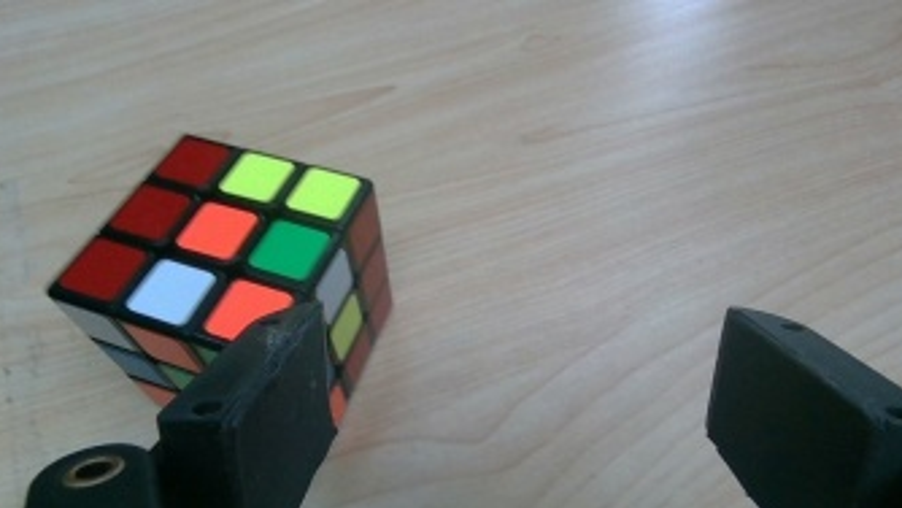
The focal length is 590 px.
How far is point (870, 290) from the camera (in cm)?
19.9
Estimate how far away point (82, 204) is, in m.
0.215
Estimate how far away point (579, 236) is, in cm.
21.0
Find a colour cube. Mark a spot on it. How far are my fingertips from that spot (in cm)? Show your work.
Where the fingertips would meet: pixel (520, 358), depth ≈ 11.2 cm
Colour cube: pixel (239, 236), depth ≈ 13.6 cm
Forward = object depth - fingertip depth = 13.6 - 11.2 = 2.4 cm
Right of the fingertips ≈ -6.3 cm
Down from the fingertips ≈ -2.7 cm
Total distance = sqrt(forward^2 + right^2 + down^2) = sqrt(2.4^2 + (-6.3)^2 + (-2.7)^2) = 7.3 cm
